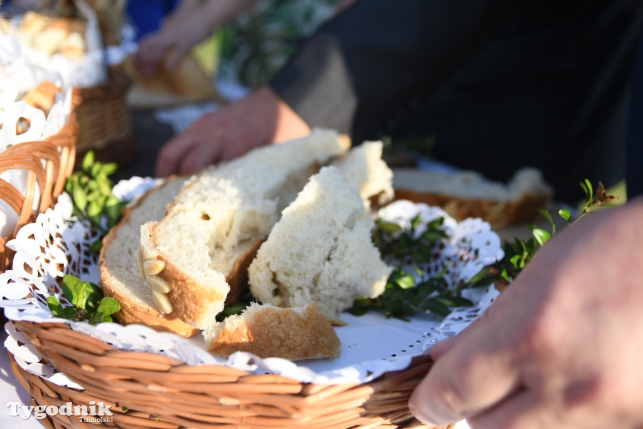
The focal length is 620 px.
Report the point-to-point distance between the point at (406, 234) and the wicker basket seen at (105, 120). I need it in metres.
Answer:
0.34 m
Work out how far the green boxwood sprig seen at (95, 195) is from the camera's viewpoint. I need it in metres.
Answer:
0.48 m
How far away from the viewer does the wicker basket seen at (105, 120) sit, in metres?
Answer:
0.64 m
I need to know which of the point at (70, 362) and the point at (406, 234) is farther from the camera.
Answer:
the point at (406, 234)
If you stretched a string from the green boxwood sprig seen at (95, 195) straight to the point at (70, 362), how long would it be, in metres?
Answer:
0.18 m
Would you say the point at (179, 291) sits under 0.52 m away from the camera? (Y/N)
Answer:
Y
